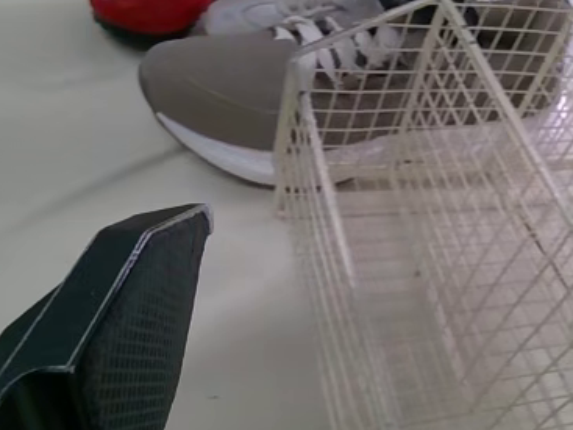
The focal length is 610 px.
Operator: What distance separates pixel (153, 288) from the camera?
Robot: 3.1 in
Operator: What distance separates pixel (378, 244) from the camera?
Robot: 12.9 in
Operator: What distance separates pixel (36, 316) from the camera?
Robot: 2.7 in
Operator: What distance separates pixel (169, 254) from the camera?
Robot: 3.4 in
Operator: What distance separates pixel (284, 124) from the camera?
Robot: 11.6 in
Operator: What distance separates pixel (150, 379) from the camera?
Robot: 3.1 in
